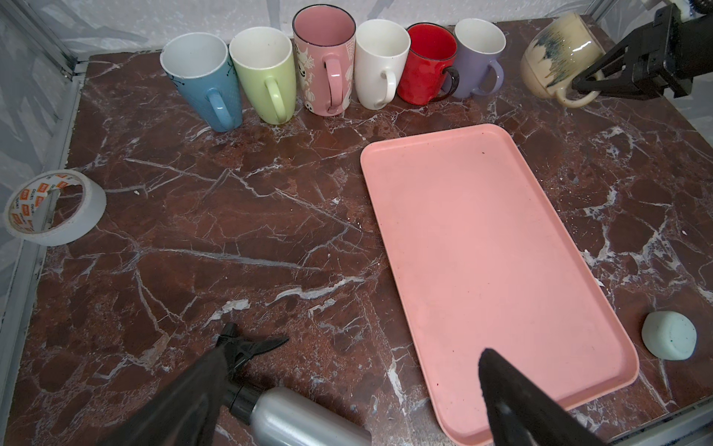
If the blue mug at (197, 62) were slid straight up to the top edge of the photo, would it still be in the left half? Format: JSON

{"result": "yes"}

If the green mug at (261, 47) and the red mug at (434, 45) traded places, would the red mug at (434, 45) end up to the right or left of the green mug at (261, 47)? Format: JSON

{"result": "left"}

If this photo were printed and then turned round through a half circle, which side would the blue mug at (197, 62) be on, right or left? Format: JSON

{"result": "right"}

Held up as a printed transparency and seen from its reverse side, which side of the red mug at (434, 45) would the green mug at (261, 47) be on, right or left? Format: JSON

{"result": "right"}

